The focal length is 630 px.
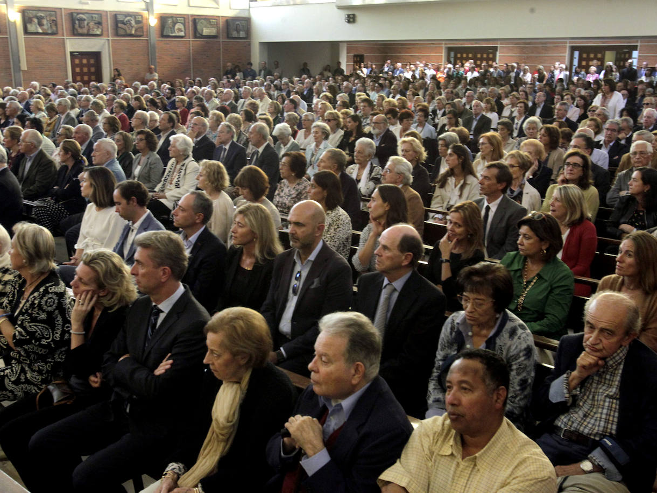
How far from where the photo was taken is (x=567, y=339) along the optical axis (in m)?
2.78

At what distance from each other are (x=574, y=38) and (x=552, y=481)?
18.9 meters

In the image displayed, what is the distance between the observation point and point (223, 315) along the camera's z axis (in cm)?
258

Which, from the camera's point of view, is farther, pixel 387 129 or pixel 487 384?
pixel 387 129

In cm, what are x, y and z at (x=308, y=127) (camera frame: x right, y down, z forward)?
(-32, -193, 1021)

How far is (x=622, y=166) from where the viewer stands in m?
6.97

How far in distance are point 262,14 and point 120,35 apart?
229 inches

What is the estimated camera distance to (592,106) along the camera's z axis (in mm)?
10106

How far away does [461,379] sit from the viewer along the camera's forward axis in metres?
2.11

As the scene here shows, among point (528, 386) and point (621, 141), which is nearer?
point (528, 386)

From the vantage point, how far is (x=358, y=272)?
469 cm

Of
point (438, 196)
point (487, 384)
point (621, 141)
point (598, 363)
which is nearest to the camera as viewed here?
point (487, 384)

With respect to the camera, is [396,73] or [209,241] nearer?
[209,241]

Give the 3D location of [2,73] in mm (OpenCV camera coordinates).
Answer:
(-10801, -5730, 20635)

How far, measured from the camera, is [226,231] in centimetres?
535

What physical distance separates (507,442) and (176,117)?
851 cm

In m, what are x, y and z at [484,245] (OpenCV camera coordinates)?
(1.17, -0.01, 4.75)

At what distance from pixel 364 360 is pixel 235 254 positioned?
2.03m

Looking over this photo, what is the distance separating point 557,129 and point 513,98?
590 cm

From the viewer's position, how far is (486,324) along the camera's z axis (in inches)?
114

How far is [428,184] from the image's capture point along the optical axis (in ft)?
22.3

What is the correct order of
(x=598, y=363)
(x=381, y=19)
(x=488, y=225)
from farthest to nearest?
1. (x=381, y=19)
2. (x=488, y=225)
3. (x=598, y=363)

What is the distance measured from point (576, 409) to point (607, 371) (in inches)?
8.4
